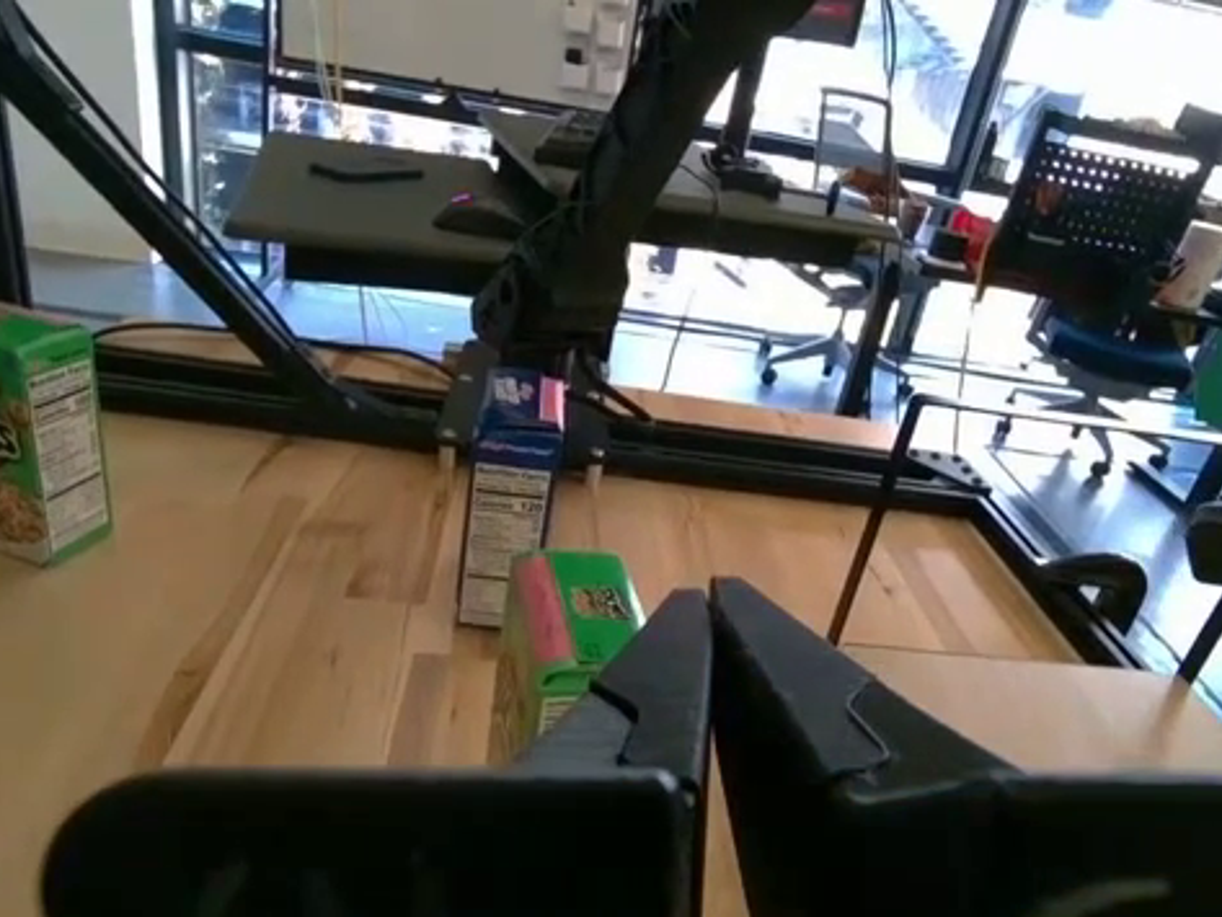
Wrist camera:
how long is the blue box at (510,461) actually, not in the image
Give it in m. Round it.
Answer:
Approximately 0.14 meters.
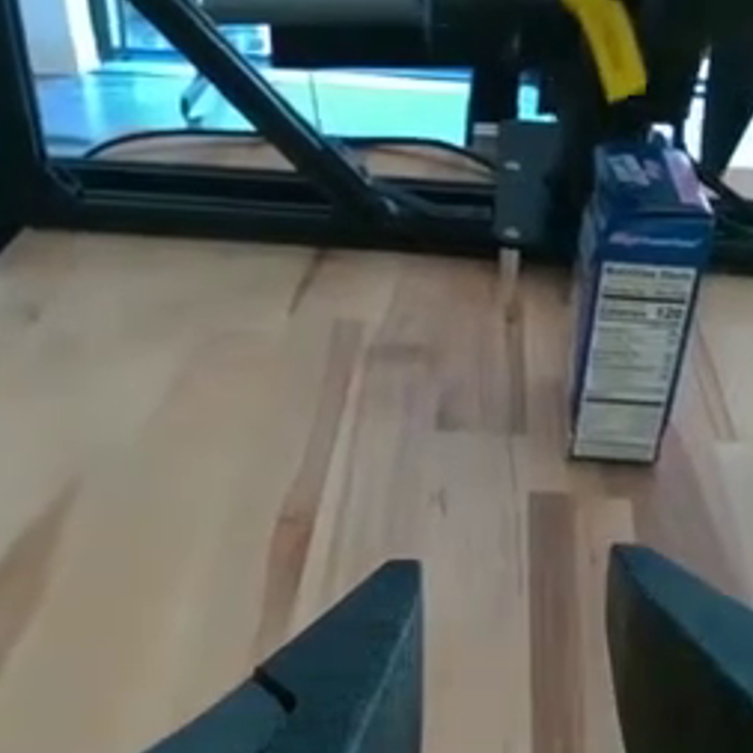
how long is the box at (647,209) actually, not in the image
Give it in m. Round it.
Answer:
Approximately 0.14 meters.
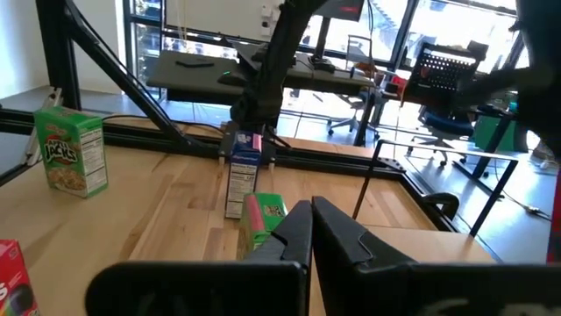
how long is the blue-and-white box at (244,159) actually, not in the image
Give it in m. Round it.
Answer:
Approximately 0.13 meters.
